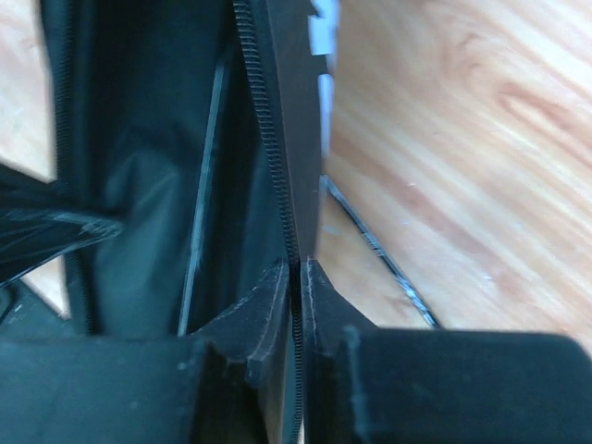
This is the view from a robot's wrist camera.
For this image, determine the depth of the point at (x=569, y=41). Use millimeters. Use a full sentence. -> From the viewpoint of this photo, the point at (x=569, y=41) is 252 millimeters away.
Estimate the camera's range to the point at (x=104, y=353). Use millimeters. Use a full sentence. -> The point at (x=104, y=353) appears at a camera distance of 33 millimeters.
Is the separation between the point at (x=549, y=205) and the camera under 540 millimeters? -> yes
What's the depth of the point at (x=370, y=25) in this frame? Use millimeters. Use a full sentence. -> The estimated depth of the point at (x=370, y=25) from the camera is 273 millimeters.
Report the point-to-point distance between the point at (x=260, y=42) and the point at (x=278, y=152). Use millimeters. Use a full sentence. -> Measured in 3D, the distance from the point at (x=260, y=42) to the point at (x=278, y=152) is 32 millimeters.
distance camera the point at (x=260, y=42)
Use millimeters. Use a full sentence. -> The estimated depth of the point at (x=260, y=42) from the camera is 114 millimeters.
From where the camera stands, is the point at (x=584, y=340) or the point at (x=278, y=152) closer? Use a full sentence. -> For the point at (x=584, y=340) versus the point at (x=278, y=152), closer to the camera is the point at (x=278, y=152).
